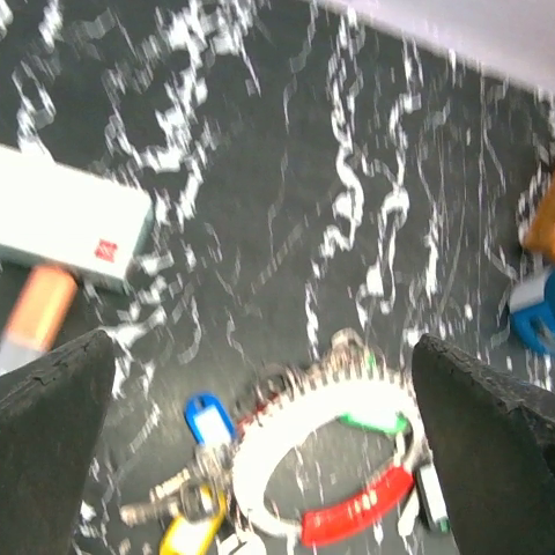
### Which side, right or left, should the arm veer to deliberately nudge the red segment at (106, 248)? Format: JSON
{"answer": "left"}

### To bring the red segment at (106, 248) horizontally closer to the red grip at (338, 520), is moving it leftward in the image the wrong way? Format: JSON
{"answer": "yes"}

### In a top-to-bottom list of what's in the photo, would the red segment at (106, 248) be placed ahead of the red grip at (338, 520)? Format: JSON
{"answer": "yes"}

